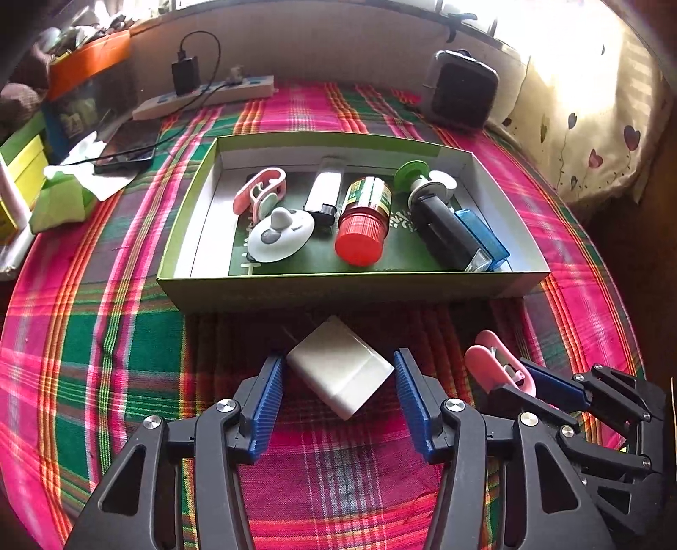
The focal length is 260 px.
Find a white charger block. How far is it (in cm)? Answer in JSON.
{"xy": [339, 372], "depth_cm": 10.9}
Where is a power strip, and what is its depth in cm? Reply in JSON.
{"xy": [203, 95], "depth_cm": 29.2}
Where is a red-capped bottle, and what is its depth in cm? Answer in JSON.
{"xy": [364, 220], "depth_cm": 14.3}
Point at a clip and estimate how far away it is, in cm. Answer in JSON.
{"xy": [499, 364], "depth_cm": 10.9}
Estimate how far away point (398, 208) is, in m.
0.198
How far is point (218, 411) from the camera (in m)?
0.072
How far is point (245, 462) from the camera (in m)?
0.063
